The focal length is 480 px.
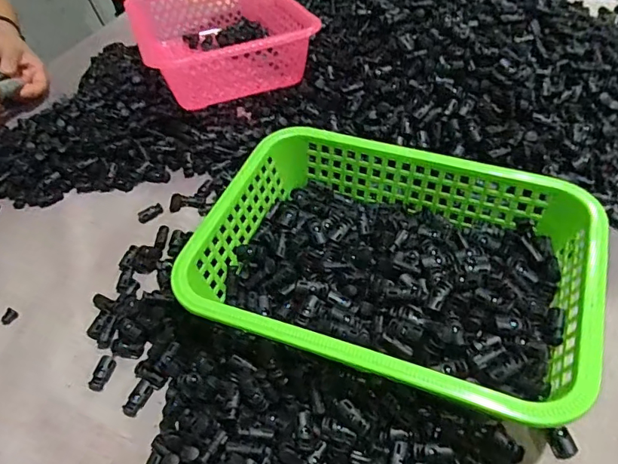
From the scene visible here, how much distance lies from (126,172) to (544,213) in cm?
44.4

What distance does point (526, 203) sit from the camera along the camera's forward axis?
42.8 cm

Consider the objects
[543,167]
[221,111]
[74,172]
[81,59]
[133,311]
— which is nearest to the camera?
[133,311]

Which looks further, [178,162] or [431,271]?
[178,162]

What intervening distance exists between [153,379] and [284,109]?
0.371 meters

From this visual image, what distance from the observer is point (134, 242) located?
49.5cm

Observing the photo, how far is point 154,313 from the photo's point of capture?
0.406 meters

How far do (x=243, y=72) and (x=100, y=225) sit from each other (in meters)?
0.249

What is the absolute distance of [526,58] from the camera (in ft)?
1.751

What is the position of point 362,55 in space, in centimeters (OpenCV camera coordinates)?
(6.4, -21.1, 58.8)

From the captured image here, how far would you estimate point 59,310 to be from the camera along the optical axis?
1.430 ft

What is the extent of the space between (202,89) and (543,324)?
1.494 ft

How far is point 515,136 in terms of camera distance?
0.507 metres

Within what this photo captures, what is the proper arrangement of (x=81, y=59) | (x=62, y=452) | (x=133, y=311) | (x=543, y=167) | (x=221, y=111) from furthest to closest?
(x=81, y=59) > (x=221, y=111) > (x=543, y=167) > (x=133, y=311) > (x=62, y=452)

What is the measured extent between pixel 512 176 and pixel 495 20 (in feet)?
0.749

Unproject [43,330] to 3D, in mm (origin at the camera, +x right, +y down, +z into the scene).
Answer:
(-239, 89, 424)

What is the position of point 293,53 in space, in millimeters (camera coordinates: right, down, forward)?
(-20, -221, 605)

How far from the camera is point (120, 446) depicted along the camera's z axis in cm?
35.7

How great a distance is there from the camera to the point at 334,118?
0.551 metres

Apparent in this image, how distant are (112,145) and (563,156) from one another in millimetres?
503

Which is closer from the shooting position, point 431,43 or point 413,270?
point 413,270

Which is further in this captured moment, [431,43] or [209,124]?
[209,124]

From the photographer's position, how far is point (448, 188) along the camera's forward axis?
0.451 m
